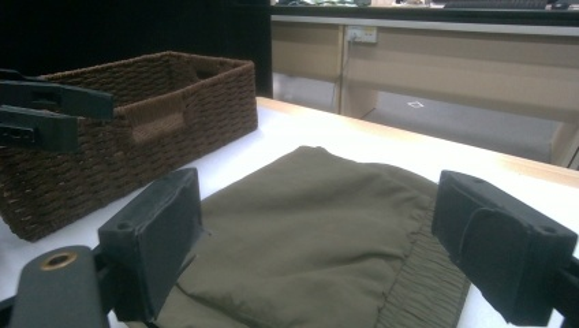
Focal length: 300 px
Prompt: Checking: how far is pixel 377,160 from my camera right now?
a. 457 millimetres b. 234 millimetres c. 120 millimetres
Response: a.

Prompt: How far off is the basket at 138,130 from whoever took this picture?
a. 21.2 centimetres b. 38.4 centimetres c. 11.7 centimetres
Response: b.

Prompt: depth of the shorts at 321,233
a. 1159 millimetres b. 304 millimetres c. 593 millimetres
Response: b.

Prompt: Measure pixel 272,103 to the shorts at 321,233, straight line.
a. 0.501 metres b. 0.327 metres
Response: a.

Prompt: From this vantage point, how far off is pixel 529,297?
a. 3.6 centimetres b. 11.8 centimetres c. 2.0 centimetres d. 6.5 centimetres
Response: d.

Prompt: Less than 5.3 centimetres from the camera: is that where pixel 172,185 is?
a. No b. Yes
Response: a.

